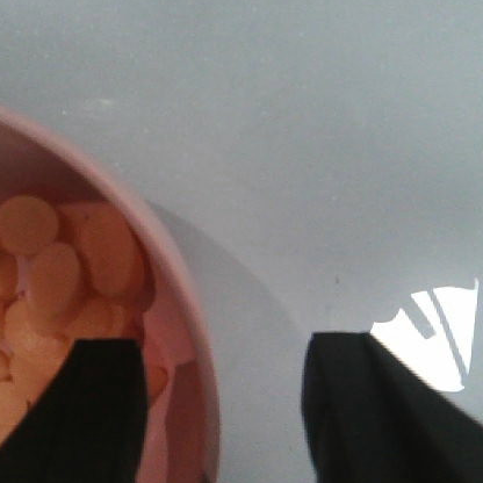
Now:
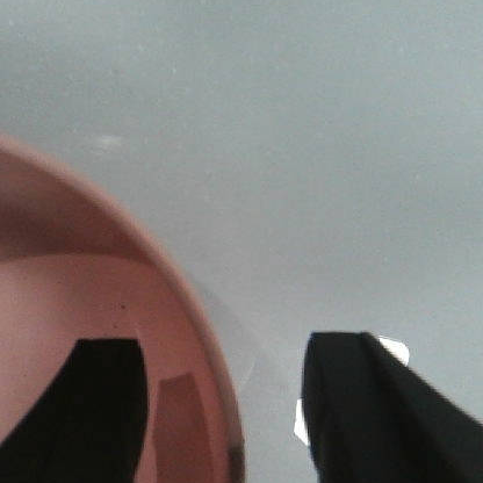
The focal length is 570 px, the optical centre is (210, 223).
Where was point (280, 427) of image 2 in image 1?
[375, 274]
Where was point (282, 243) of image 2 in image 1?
[349, 81]
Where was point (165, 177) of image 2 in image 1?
[217, 37]
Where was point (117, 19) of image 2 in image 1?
out of view
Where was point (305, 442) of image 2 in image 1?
[403, 285]
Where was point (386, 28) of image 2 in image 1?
out of view
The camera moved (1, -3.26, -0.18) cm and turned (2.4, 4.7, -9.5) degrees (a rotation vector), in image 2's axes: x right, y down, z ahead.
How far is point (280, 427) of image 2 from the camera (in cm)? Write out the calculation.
Same point in image 1: (375, 274)
Lens distortion: small
Corrected for the turn = (375, 274) rotated by (-2.4, -4.7, 9.5) degrees = (314, 319)
Disparity in y = 319 − 427 = -108 px
Pixels from centre = 319 − 223 = 96 px
Depth = (focal length × move down − pixels from centre × move ahead) ÷ disparity = (570 × (-3.26) − 96 × (-0.18)) ÷ (-108) = (-1858.2 − (-17.28)) ÷ (-108) = -1840.92 ÷ (-108) = 17.0 cm
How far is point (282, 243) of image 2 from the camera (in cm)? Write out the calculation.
Same point in image 1: (349, 81)
Lens distortion: small
Corrected for the turn = (349, 81) rotated by (-2.4, -4.7, 9.5) degrees = (318, 129)
Disparity in y = 129 − 243 = -114 px
Pixels from centre = 129 − 223 = -94 px
Depth = (focal length × move down − pixels from centre × move ahead) ÷ disparity = (570 × (-3.26) − (-94) × (-0.18)) ÷ (-114) = (-1858.2 − 16.92) ÷ (-114) = -1875.12 ÷ (-114) = 16.4 cm
